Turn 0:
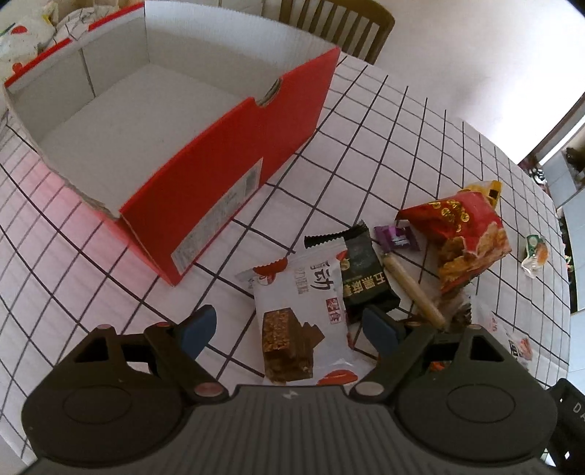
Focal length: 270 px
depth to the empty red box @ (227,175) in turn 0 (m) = 0.157
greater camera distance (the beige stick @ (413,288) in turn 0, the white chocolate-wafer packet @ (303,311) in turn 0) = beige stick
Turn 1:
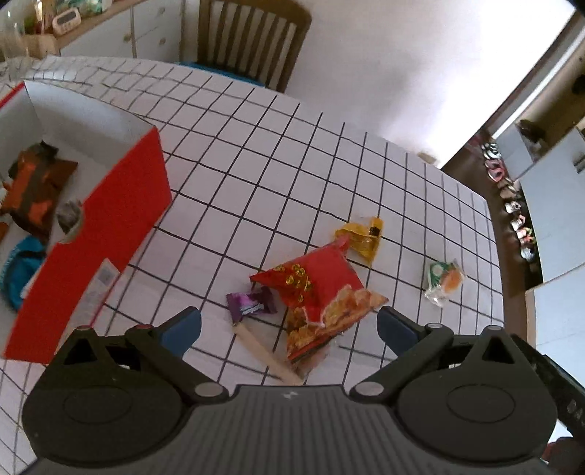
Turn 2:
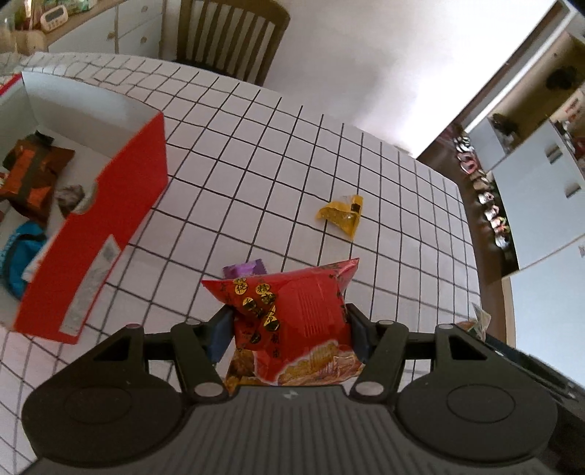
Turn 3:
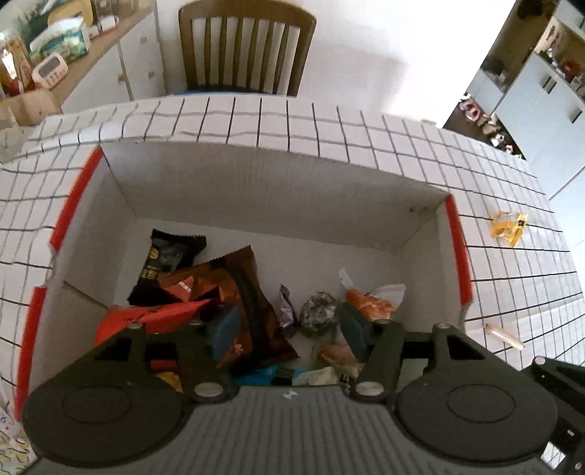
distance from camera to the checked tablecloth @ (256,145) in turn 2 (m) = 0.343
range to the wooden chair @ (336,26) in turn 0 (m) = 0.747
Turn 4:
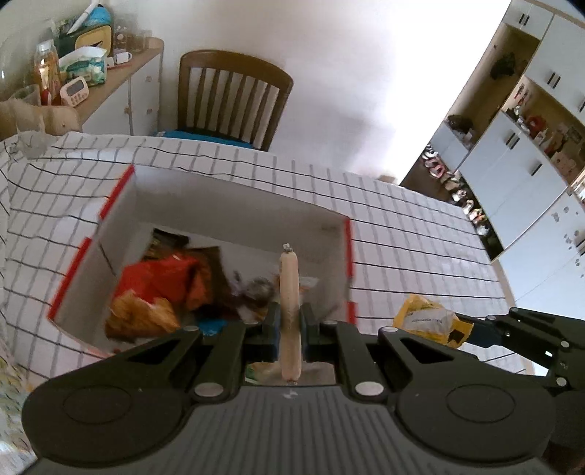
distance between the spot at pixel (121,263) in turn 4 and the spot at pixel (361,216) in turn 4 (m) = 0.398
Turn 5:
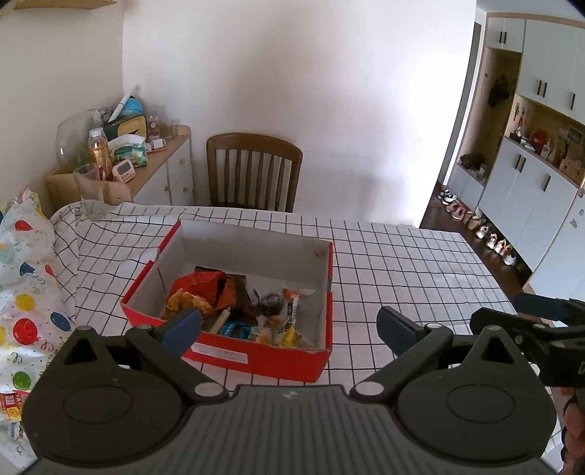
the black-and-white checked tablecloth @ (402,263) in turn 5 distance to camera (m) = 0.585
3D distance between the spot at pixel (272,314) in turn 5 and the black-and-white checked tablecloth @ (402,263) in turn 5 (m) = 0.330
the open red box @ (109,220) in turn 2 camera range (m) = 0.186
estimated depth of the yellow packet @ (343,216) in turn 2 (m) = 0.306
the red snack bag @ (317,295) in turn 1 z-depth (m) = 0.204
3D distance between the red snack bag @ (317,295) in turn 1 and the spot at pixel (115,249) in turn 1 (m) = 0.171
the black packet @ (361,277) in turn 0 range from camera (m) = 0.184
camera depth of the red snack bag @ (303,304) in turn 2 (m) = 0.124
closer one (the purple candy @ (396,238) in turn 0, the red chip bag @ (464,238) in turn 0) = red chip bag
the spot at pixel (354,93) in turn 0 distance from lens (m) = 0.319
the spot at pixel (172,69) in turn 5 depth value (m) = 0.927
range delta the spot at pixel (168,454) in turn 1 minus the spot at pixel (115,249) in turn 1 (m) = -0.163
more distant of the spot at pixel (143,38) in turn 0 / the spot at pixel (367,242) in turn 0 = spot at pixel (143,38) in turn 0
